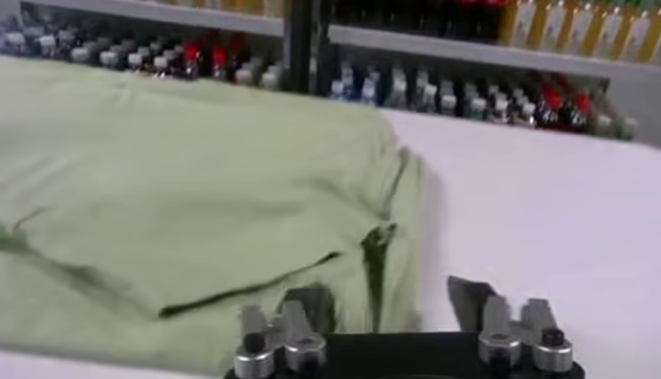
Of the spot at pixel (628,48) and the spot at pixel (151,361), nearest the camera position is the spot at pixel (151,361).
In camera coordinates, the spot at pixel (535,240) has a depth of 303 millimeters.
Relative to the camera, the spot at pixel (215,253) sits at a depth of 273 millimeters.
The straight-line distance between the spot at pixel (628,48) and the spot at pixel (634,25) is 57 millimeters.
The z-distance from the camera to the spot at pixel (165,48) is 1365 millimeters.
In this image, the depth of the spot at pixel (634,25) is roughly 1047 millimeters.
